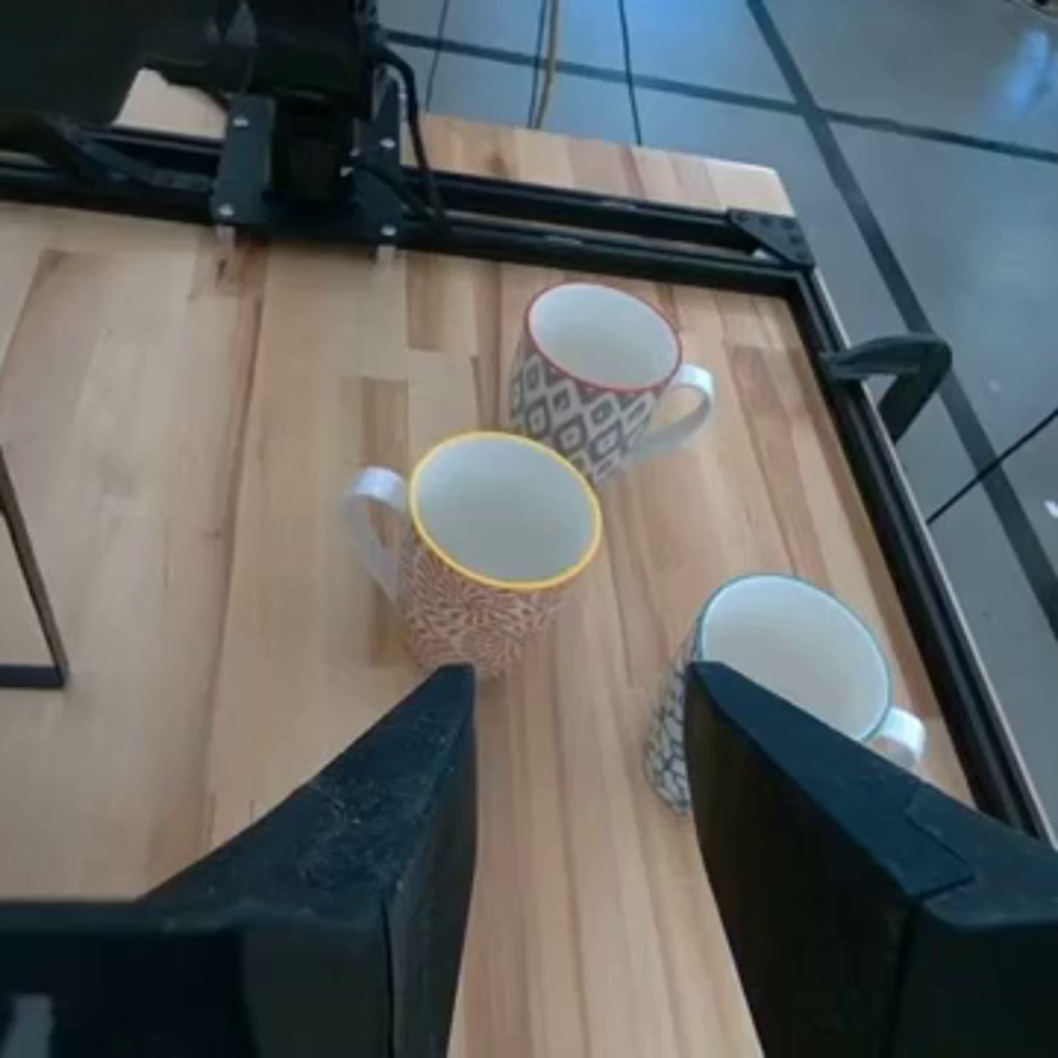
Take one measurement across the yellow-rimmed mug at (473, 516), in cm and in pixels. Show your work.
True size ~ 9.5 cm
Opposite edges: (438, 445), (534, 637)
Size in the image = sqrt((534 - 438)**2 + (637 - 445)**2) = 215 px
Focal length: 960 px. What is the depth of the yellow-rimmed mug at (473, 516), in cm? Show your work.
Depth = focal length * true size / size in the image = 960 * 9.5 / 215 = 42.4 cm
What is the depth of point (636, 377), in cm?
51.1
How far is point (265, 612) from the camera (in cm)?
48.1
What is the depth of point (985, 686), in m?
0.53
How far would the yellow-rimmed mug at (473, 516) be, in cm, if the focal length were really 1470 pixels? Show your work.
Depth = focal length * true size / size in the image = 1470 * 9.5 / 215 = 65.0 cm
